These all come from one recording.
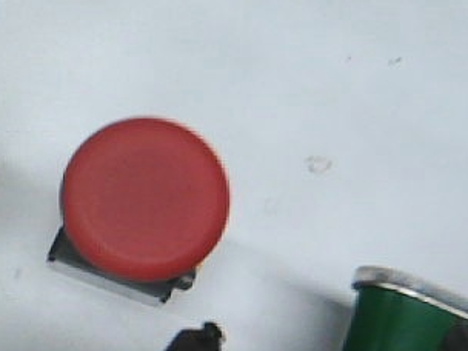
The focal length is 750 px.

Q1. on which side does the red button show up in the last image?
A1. left

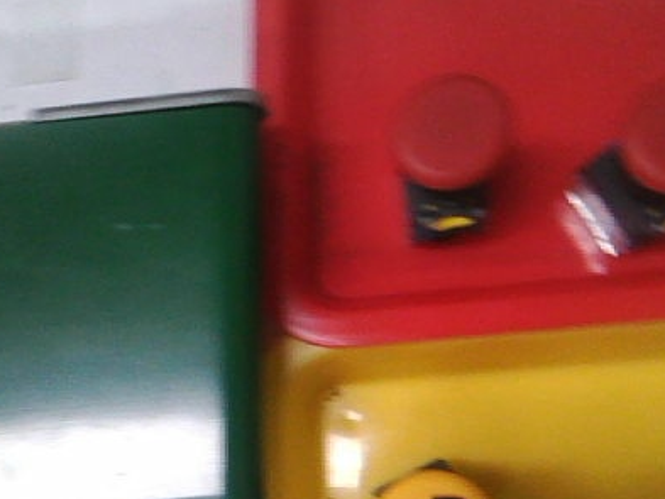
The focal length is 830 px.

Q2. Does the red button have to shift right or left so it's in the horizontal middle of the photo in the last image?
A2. left

